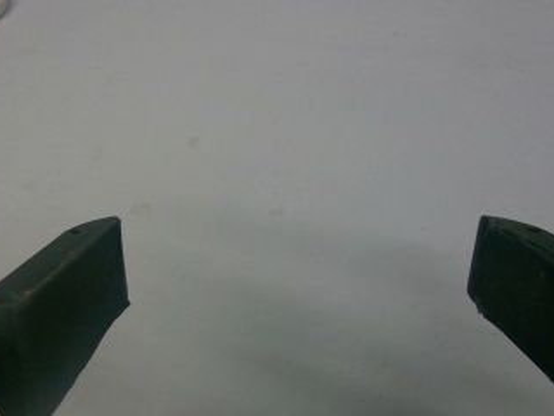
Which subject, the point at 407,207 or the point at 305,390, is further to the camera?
the point at 407,207

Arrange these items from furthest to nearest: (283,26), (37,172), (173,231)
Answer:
1. (283,26)
2. (37,172)
3. (173,231)

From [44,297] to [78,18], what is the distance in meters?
0.282

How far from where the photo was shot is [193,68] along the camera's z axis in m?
0.217

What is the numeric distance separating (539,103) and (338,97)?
0.092 m

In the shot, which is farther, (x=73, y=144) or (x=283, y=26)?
(x=283, y=26)

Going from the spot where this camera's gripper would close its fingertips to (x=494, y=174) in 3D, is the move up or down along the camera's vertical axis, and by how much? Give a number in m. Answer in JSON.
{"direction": "up", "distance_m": 0.020}

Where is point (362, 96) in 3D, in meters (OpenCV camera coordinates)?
(0.043, -0.056, 0.192)

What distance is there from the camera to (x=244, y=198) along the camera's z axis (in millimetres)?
157

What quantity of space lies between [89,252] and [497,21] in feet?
0.829

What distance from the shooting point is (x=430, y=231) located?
14.3cm

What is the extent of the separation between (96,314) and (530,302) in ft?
0.289

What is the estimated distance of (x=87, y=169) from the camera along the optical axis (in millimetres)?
174

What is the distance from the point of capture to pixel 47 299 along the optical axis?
0.061 meters

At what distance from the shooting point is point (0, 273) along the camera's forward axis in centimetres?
14.3

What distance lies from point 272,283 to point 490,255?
0.230ft

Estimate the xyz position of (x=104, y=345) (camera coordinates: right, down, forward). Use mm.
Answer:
(-58, 46, 124)

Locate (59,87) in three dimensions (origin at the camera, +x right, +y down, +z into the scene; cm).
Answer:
(-12.9, -7.1, 21.6)

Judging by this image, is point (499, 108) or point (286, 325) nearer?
point (286, 325)

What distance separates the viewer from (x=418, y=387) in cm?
11.2

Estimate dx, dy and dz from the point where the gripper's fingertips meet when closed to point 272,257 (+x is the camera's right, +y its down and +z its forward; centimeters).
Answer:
(-0.6, 1.2, 2.8)

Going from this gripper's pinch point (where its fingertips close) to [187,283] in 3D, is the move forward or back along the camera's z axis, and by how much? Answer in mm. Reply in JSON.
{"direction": "forward", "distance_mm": 23}

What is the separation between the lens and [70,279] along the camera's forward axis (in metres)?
0.067

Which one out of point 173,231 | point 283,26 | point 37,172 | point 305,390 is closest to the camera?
point 305,390

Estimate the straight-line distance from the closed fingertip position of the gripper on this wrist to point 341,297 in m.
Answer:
0.034

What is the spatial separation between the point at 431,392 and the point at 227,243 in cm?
8.3

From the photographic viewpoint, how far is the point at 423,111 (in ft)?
0.596
